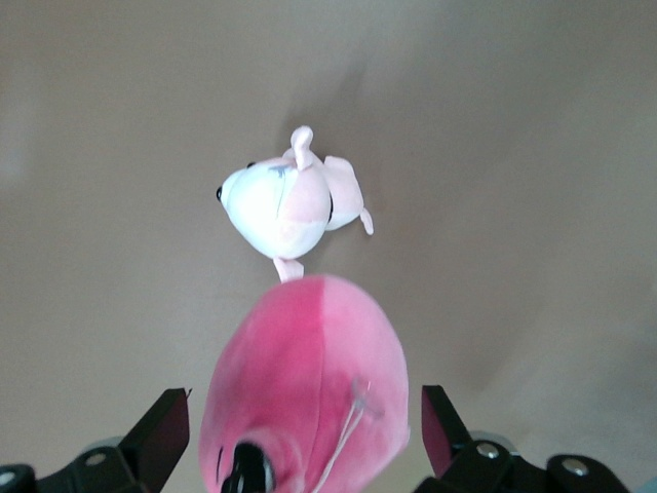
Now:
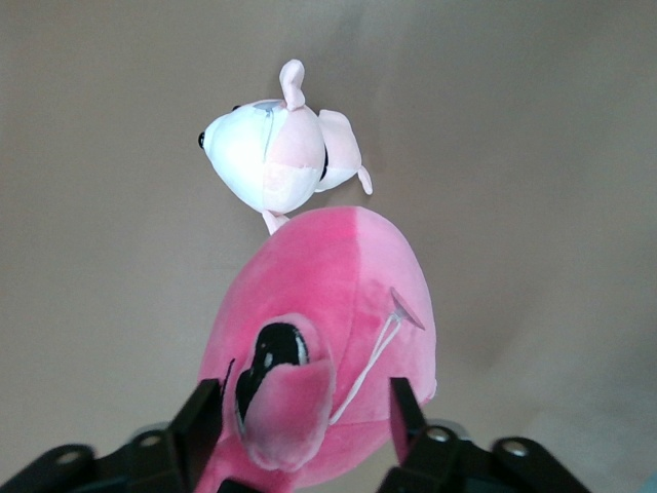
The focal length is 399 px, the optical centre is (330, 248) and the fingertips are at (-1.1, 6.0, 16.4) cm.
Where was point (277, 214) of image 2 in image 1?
[287, 259]
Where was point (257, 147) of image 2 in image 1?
[270, 205]
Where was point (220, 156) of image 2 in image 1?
[236, 211]
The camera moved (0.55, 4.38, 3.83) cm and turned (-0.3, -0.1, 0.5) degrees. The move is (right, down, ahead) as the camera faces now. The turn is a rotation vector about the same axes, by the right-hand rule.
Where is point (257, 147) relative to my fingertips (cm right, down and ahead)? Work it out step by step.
Match in image 1: (270, 205)
Lens distortion: small
Corrected for the turn = (270, 205) rotated by (0.3, 0.1, -0.5) degrees = (270, 203)
Disparity in y = 203 - 147 = 56 px
Pixels from centre = 203 - 248 = -45 px
Depth = (focal length * move down - pixels from centre * move ahead) / disparity = (399 * 4.38 - (-45) * 3.83) / 56 = (1747.62 - (-172.35)) / 56 = 1919.97 / 56 = 34.3 cm
Right of the camera = (x - centre x) * depth / focal length = (257 - 330) * 34.3 / 399 = -6.3 cm
Down from the camera = (y - centre y) * depth / focal length = (147 - 248) * 34.3 / 399 = -8.7 cm
Offset = (right, down, depth) - fingertips = (-6.3, -8.7, 34.3) - (-1.1, 6.0, 16.4) = (-5.2, -14.7, 17.9) cm
Between the fingers? no
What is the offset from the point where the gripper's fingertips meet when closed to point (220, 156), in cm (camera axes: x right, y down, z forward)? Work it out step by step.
Match in image 1: (236, 211)
Lens distortion: small
Corrected for the turn = (236, 211) rotated by (0.3, 0.1, -0.5) degrees = (236, 210)
Disparity in y = 210 - 156 = 54 px
Pixels from centre = 210 - 248 = -38 px
Depth = (focal length * move down - pixels from centre * move ahead) / disparity = (399 * 4.38 - (-38) * 3.83) / 54 = (1747.62 - (-145.54)) / 54 = 1893.16 / 54 = 35.1 cm
Right of the camera = (x - centre x) * depth / focal length = (220 - 330) * 35.1 / 399 = -9.7 cm
Down from the camera = (y - centre y) * depth / focal length = (156 - 248) * 35.1 / 399 = -8.1 cm
Offset = (right, down, depth) - fingertips = (-9.7, -8.1, 35.1) - (-1.1, 6.0, 16.4) = (-8.6, -14.1, 18.7) cm
Between the fingers? no
